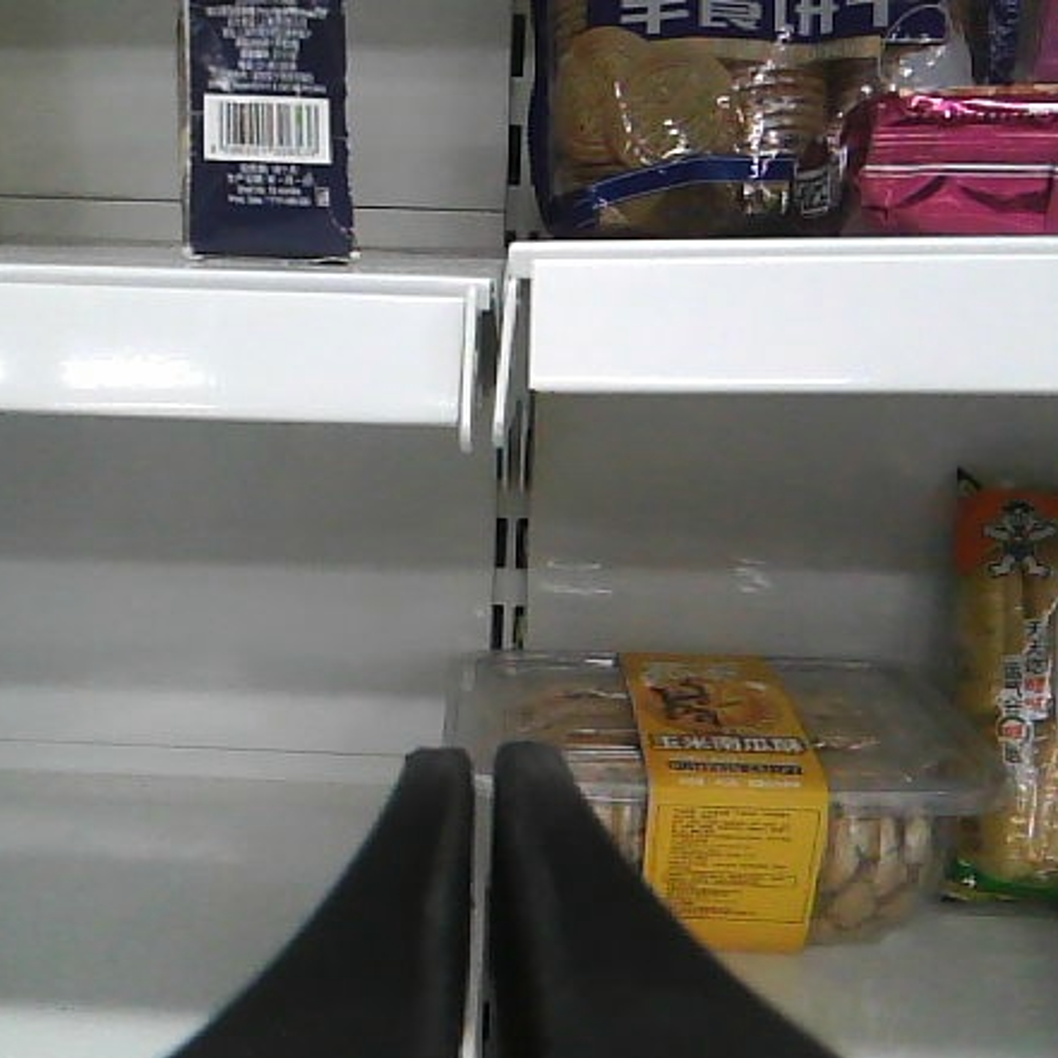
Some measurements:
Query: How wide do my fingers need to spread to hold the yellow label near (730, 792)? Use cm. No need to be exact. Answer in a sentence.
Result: The real width of the yellow label near (730, 792) is roughly 7cm.
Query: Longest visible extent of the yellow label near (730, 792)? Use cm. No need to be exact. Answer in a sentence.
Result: Measured along its longest side, the yellow label near (730, 792) is about 14cm.
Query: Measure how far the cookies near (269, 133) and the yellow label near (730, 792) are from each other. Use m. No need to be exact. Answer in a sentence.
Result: The straight-line distance between the cookies near (269, 133) and the yellow label near (730, 792) is 0.31m.
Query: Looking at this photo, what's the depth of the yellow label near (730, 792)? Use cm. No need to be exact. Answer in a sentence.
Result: The yellow label near (730, 792) appears at a camera distance of 48cm.
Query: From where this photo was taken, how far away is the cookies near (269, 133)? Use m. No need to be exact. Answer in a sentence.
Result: The estimated depth of the cookies near (269, 133) from the camera is 0.30m.
